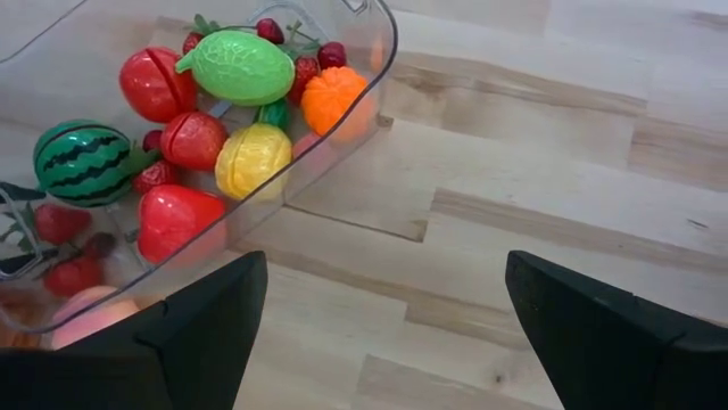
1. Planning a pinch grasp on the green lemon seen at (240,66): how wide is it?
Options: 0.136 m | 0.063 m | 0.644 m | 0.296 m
0.063 m
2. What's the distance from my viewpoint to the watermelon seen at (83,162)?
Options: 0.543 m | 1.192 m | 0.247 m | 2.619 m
0.247 m
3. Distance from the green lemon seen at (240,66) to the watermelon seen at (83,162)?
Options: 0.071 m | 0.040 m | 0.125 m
0.125 m
